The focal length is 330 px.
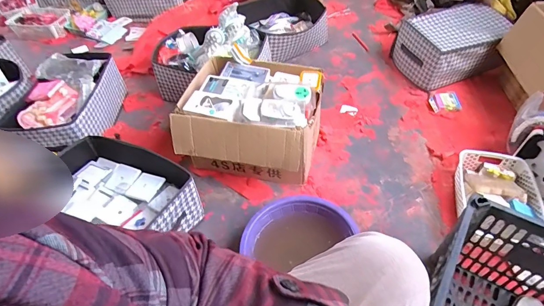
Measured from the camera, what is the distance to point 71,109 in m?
1.255

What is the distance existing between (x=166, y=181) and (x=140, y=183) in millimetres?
80

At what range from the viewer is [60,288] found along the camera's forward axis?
168mm

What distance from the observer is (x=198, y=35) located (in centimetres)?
153.6

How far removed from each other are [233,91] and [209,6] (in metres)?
1.203

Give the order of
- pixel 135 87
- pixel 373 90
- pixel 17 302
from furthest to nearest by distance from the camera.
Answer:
pixel 135 87
pixel 373 90
pixel 17 302

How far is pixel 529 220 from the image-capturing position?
0.662 m

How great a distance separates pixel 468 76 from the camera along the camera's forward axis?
1459 mm

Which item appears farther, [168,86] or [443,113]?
[168,86]

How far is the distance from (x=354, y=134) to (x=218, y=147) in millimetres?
537

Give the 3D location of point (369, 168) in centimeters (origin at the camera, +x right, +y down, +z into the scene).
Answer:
(32.7, 5.3, 111.3)

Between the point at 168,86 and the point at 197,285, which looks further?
the point at 168,86

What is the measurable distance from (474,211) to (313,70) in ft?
1.952

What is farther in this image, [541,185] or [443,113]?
[443,113]

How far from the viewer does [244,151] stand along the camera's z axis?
0.934 meters

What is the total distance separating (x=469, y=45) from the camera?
1243 millimetres

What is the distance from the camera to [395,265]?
391mm

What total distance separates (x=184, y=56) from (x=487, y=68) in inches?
53.20

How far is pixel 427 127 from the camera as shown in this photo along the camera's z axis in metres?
1.216

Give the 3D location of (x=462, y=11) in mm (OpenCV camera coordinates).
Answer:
(811, -603, 1393)

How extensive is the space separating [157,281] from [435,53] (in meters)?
1.327

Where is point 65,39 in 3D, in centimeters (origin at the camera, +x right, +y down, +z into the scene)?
(-131.4, -72.4, 216.6)

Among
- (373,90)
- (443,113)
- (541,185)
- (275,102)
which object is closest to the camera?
(275,102)
